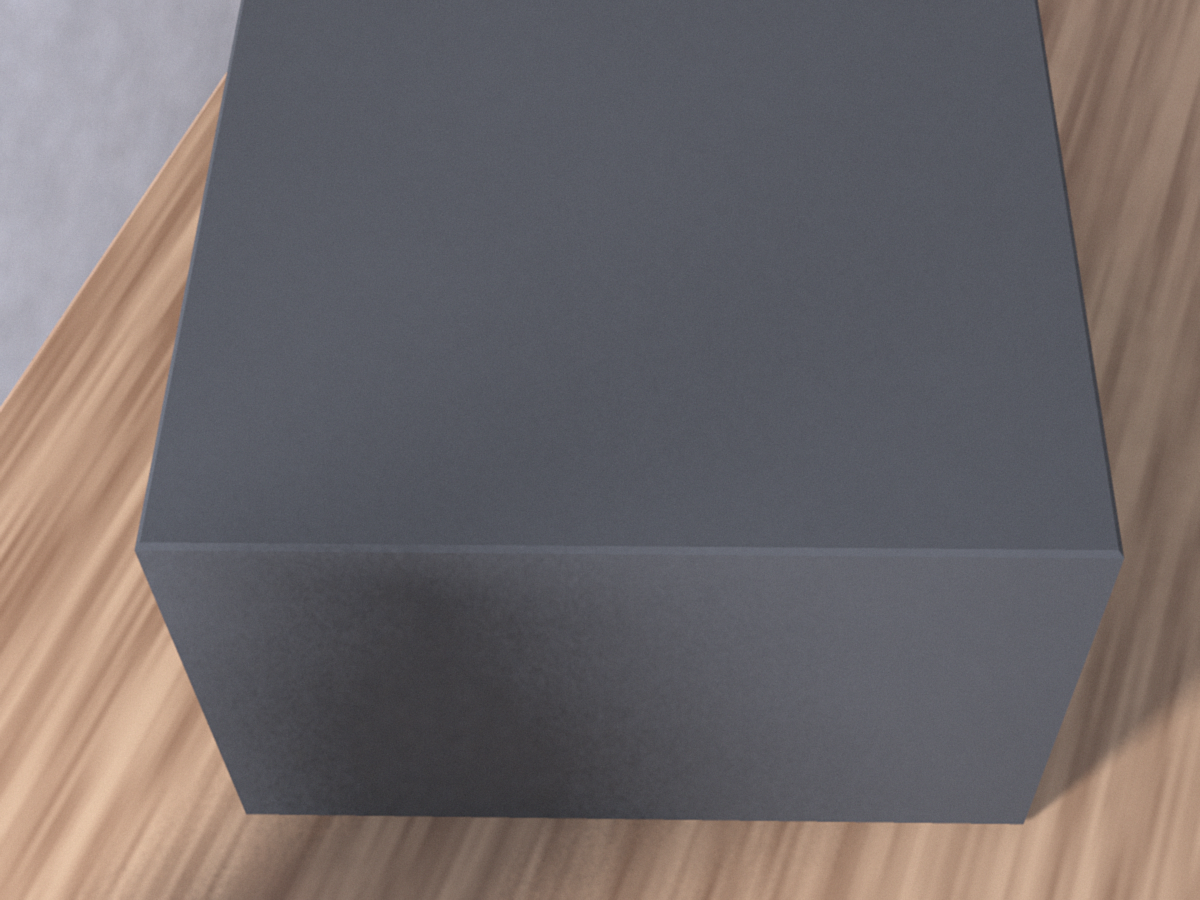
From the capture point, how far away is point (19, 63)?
1.360 meters

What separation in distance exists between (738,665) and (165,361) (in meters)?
0.162

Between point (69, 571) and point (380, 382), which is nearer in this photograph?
point (380, 382)

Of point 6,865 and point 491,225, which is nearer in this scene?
point 491,225

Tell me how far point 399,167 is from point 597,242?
3.5cm

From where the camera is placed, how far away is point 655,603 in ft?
0.886

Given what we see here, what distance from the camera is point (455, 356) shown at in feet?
0.915

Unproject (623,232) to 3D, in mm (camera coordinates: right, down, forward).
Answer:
(4, -33, 292)

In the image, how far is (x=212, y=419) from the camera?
27.3 centimetres

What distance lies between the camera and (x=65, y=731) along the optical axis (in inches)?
13.54

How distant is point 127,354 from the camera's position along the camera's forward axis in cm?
39.3

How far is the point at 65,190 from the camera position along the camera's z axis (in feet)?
4.811

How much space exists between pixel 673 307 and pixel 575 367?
1.8 centimetres

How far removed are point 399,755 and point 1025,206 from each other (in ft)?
0.435

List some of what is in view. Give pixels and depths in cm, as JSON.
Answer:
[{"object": "box", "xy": [634, 413], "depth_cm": 27.2}]

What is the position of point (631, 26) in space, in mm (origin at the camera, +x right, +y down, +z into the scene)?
(5, -70, 318)

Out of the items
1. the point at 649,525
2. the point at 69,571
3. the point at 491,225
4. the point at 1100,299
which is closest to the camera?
the point at 649,525

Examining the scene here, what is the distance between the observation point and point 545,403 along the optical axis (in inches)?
10.77
